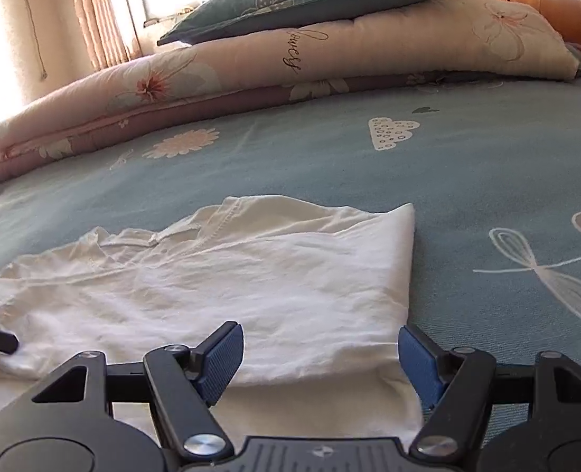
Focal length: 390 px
> For this image, is the camera closer to the spot at (495,1) or not, when compared with the spot at (53,462)?
a: Yes b: No
b
> distance from camera to the spot at (360,239)?
a: 967 mm b: 1789 mm c: 523 mm d: 283 mm
d
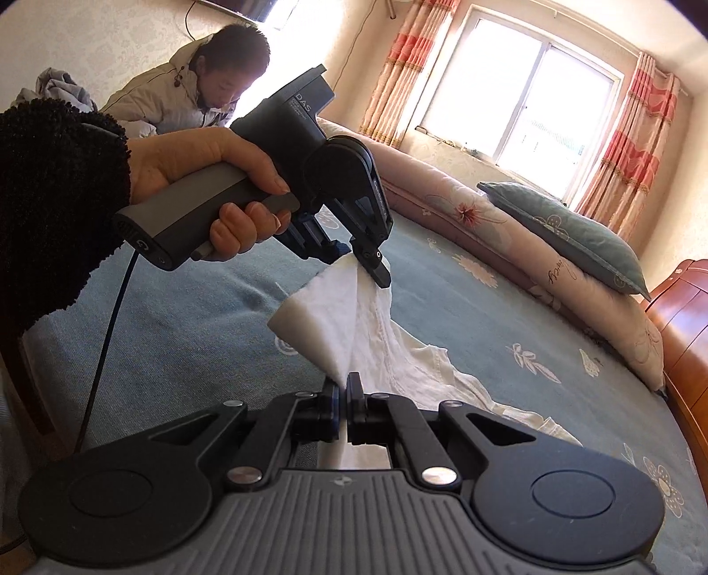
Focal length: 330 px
> For this image, is the camera closer to the spot at (486,260) or not, when compared with the spot at (464,289)?
a: No b: Yes
a
> distance from camera to the spot at (80,428)?
a: 35 mm b: 165 mm c: 358 mm d: 76 mm
b
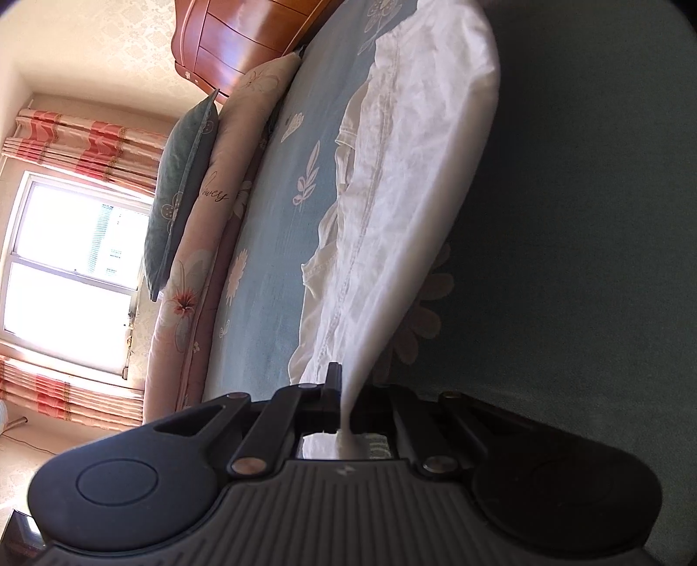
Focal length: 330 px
> For this image, is the camera closer to the spot at (262,276) or not, when compared with the spot at (274,332)?
a: No b: Yes
a
> distance from camera to the spot at (274,37)?
a: 1329 mm b: 933 mm
b
